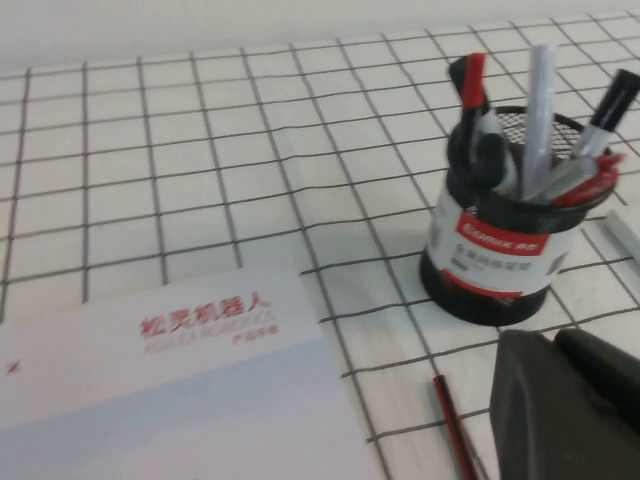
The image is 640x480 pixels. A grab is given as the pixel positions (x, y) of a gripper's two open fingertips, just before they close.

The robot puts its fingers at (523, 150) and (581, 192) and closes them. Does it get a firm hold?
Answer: No

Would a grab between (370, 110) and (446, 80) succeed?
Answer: No

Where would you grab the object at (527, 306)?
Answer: [[548, 168], [610, 213]]

